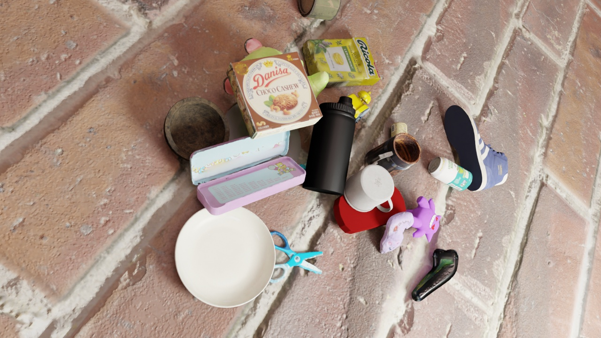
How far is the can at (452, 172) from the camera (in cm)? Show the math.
Edge pixels: (429, 162), (470, 184)
Actual size across the line of sight ~ 11.4 cm
Size in the image = sqrt((470 - 429)**2 + (184 - 162)**2) = 47 px
Focal length ~ 430 px
Distance = focal length * actual size / size in the image = 430 * 11.4 / 47 = 104.3 cm
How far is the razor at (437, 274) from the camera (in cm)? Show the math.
Edge pixels: (448, 249), (420, 300)
Actual size across the line of sight ~ 12.9 cm
Size in the image = sqrt((448 - 420)**2 + (300 - 249)**2) = 58 px
Distance = focal length * actual size / size in the image = 430 * 12.9 / 58 = 95.6 cm
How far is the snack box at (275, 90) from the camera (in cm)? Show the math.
Edge pixels: (236, 100), (312, 81)
Actual size across the line of sight ~ 14.9 cm
Size in the image = sqrt((312 - 236)**2 + (100 - 81)**2) = 78 px
Distance = focal length * actual size / size in the image = 430 * 14.9 / 78 = 82.1 cm
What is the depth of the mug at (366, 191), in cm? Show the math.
Edge pixels: (345, 200), (391, 176)
Actual size across the line of sight ~ 10.6 cm
Size in the image = sqrt((391 - 345)**2 + (200 - 176)**2) = 52 px
Distance = focal length * actual size / size in the image = 430 * 10.6 / 52 = 87.7 cm
